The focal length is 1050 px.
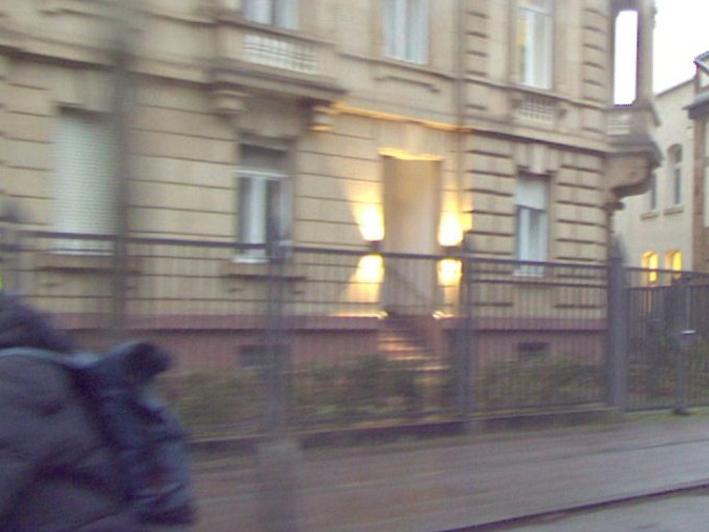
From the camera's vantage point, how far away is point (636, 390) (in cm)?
1357

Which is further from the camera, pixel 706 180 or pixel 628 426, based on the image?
pixel 706 180

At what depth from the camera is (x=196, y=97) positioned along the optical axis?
1632 centimetres

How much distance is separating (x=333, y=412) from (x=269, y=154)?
7820mm

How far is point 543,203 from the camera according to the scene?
833 inches

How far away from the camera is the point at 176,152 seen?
16.1 m

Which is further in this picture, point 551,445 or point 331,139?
point 331,139

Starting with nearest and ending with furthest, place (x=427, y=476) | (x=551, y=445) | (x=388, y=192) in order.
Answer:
(x=427, y=476) < (x=551, y=445) < (x=388, y=192)

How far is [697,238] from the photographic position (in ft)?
112

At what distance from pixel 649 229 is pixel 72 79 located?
89.6 feet

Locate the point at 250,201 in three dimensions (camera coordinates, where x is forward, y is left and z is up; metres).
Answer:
(17.45, 1.71, 1.01)

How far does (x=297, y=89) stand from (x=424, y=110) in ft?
9.62

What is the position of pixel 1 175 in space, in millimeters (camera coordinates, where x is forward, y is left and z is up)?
(14294, 4695, 1160)

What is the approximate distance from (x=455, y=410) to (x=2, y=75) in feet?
25.1

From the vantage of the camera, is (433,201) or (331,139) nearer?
(331,139)

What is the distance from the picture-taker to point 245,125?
16.9 meters

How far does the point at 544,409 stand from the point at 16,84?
8.29 meters

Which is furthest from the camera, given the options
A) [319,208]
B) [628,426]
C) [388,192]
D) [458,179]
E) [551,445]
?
[388,192]

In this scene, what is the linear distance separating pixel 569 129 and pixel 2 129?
11.4m

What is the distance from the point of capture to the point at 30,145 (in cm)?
1472

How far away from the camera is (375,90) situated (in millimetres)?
18450

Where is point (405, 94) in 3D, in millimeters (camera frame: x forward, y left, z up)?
(18866, -939, 2964)

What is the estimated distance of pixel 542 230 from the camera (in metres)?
21.5
